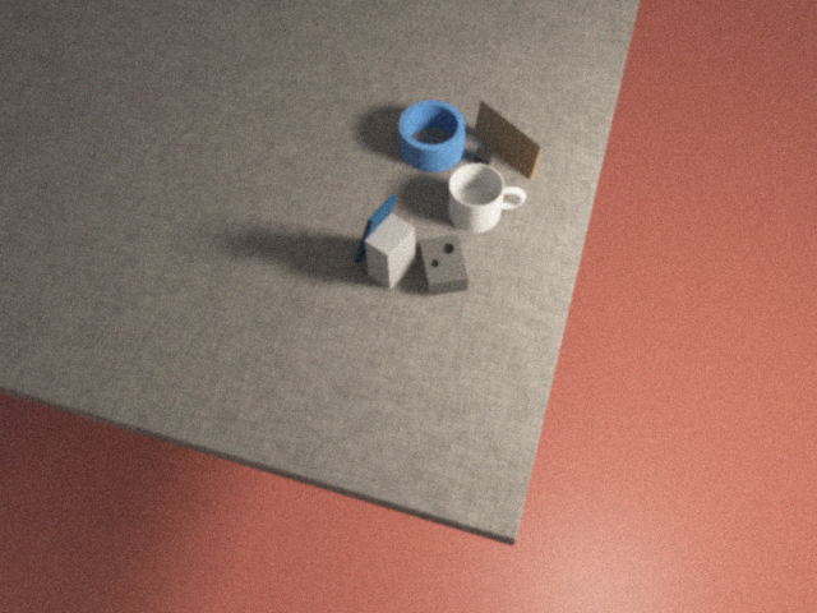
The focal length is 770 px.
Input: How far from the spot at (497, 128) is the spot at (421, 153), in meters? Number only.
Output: 0.12
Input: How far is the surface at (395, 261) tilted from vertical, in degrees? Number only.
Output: 0
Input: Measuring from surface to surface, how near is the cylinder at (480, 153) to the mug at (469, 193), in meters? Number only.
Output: 0.04
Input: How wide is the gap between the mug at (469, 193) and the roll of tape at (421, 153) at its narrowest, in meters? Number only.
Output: 0.05
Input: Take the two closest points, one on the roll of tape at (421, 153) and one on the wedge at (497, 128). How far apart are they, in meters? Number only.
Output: 0.02
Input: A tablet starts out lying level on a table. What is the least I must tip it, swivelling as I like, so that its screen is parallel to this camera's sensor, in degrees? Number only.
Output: 30
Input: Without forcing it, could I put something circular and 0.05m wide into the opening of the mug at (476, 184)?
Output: Yes.
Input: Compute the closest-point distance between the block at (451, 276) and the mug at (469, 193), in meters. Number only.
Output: 0.03
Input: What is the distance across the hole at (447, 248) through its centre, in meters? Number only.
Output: 0.02
